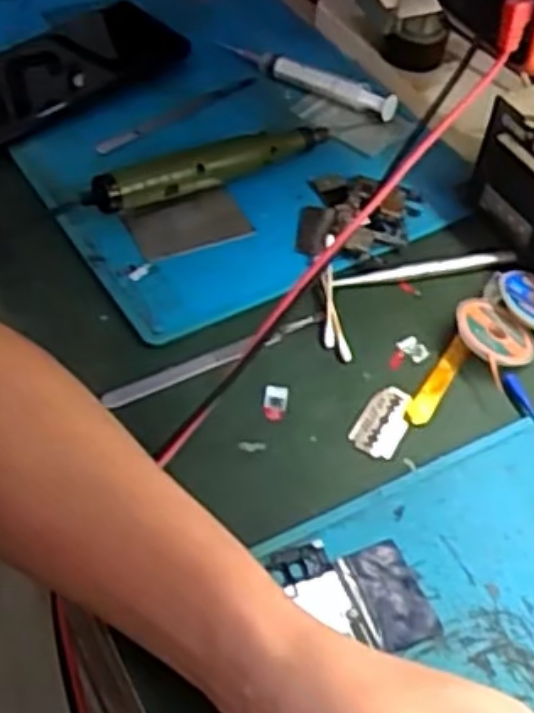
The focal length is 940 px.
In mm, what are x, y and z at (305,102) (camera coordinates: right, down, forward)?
(25, -169, 614)

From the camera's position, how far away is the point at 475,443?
452 mm

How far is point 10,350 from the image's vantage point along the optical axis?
395 mm

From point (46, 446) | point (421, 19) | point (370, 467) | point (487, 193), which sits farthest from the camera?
point (421, 19)

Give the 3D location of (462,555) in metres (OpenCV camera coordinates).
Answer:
(0.085, 0.086, 0.414)

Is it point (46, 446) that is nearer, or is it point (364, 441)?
point (46, 446)

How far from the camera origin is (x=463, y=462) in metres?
0.45

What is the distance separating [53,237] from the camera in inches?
19.80

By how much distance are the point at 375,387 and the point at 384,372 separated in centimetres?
1.1

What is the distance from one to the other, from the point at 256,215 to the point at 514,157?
14.9 cm

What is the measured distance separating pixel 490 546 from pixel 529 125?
0.729ft

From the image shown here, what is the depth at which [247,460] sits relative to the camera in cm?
44.1

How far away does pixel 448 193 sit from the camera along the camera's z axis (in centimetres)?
57.2

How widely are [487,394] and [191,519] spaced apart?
0.19 meters

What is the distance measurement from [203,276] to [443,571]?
0.670 feet

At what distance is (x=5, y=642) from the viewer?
1127mm

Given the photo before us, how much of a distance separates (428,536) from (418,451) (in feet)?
0.15

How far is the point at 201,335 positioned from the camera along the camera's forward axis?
0.48 m

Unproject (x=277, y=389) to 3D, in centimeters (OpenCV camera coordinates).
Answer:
(0.6, 1.6, 46.8)

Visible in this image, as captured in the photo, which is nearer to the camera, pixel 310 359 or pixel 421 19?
pixel 310 359

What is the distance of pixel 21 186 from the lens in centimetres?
53.2

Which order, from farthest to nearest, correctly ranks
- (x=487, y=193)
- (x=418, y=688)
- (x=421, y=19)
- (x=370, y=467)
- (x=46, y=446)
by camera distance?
(x=421, y=19) → (x=487, y=193) → (x=370, y=467) → (x=46, y=446) → (x=418, y=688)

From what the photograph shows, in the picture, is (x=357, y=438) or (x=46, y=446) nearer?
(x=46, y=446)
